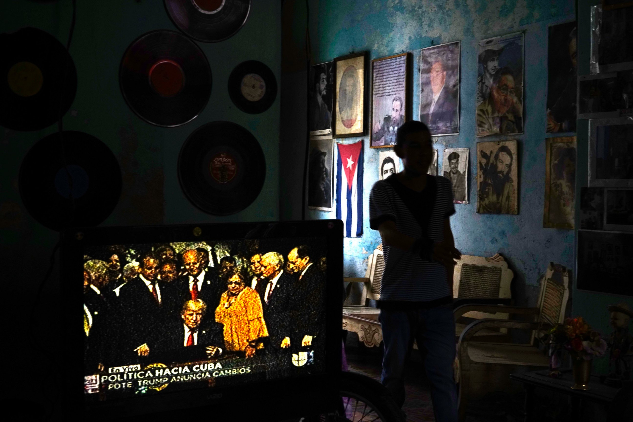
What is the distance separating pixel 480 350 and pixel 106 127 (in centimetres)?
321

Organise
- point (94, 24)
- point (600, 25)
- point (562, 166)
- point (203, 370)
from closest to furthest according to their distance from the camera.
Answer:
point (203, 370)
point (94, 24)
point (600, 25)
point (562, 166)

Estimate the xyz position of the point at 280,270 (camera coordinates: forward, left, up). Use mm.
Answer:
(1639, 95, -159)

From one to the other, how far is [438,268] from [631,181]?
1.38m

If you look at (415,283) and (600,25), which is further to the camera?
(600,25)

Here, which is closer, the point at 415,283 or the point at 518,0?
the point at 415,283

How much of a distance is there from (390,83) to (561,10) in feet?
6.31

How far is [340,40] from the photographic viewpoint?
6992 mm

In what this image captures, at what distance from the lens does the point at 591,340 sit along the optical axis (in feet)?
10.8

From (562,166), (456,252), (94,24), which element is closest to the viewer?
(94,24)

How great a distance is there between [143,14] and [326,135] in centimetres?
504

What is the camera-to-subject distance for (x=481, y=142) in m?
5.41

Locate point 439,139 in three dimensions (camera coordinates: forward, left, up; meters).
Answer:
(5.82, -1.16, 0.67)

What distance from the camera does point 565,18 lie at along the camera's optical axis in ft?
15.6

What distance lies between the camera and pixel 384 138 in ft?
21.0

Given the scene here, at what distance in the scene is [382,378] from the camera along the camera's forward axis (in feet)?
9.64

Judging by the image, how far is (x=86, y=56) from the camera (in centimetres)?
212

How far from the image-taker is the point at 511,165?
5.16 meters

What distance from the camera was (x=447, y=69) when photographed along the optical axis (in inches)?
225

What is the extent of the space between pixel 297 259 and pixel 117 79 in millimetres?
1032

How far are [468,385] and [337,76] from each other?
4015 mm

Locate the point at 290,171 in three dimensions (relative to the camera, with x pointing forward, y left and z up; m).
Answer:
(7.87, 0.34, 0.50)

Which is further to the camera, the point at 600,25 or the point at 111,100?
the point at 600,25
